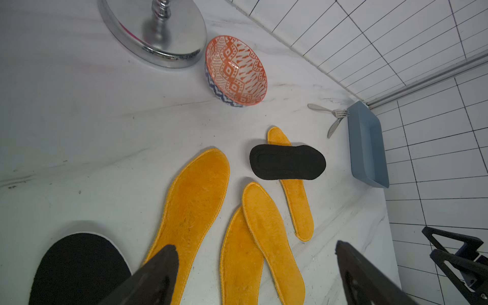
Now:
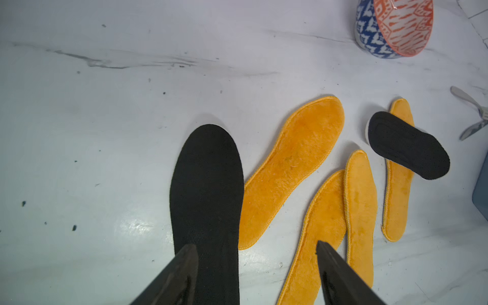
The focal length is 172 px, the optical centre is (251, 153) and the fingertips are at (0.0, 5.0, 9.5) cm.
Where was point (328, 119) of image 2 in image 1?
[212, 169]
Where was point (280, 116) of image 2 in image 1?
[162, 186]
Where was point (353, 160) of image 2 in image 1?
[247, 194]
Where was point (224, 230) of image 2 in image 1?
out of view
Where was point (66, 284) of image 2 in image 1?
out of view
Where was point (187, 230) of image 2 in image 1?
out of view
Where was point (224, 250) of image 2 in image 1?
out of view
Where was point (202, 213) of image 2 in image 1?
out of view
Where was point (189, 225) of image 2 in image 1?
out of view
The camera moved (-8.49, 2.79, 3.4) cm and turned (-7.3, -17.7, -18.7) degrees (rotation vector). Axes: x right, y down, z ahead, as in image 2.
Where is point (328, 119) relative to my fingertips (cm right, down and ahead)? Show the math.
In image 1: (212, 169)
Lens distortion: small
Without the rotation = (212, 169) rotated by (7.3, 17.7, 18.7) degrees = (266, 143)
Parallax in x = 266 - 328 = -62 px
Pixels from centre = 266 - 251 = 15 px
Depth = (focal length * move right - pixels from centre * move ahead) / parallax = (172 * (-8.49) - 15 * 3.4) / (-62) = (-1460.28 - 51) / (-62) = -1511.28 / (-62) = 24.4 cm
Right of the camera ≈ 10.8 cm
Down from the camera ≈ -4.5 cm
Offset = (right, down, depth) - fingertips = (10.8, -4.5, 24.4) - (0.0, 5.0, 9.5) = (10.8, -9.5, 14.9) cm
If I closed now, would that point be between the fingertips? no
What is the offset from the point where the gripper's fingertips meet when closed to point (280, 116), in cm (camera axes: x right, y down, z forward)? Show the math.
In image 1: (162, 186)
Lens distortion: small
Without the rotation = (162, 186) rotated by (7.3, 17.7, 18.7) degrees = (220, 143)
Parallax in x = 220 - 280 = -60 px
Pixels from centre = 220 - 251 = -31 px
Depth = (focal length * move right - pixels from centre * move ahead) / parallax = (172 * (-8.49) - (-31) * 3.4) / (-60) = (-1460.28 - (-105.4)) / (-60) = -1354.88 / (-60) = 22.6 cm
Right of the camera ≈ 3.8 cm
Down from the camera ≈ -4.6 cm
Offset = (right, down, depth) - fingertips = (3.8, -4.6, 22.6) - (0.0, 5.0, 9.5) = (3.8, -9.6, 13.1) cm
If I closed now, would that point be between the fingertips? no
